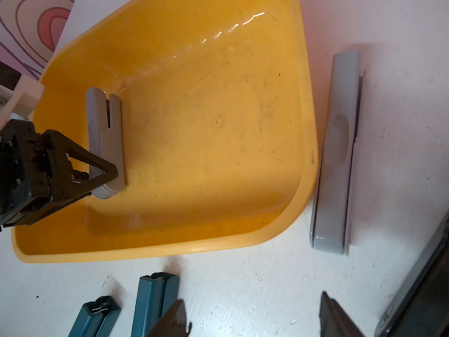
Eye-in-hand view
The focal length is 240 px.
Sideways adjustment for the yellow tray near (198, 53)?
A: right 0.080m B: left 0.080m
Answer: B
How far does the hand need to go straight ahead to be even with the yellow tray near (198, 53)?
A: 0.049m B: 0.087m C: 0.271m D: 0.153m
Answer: C
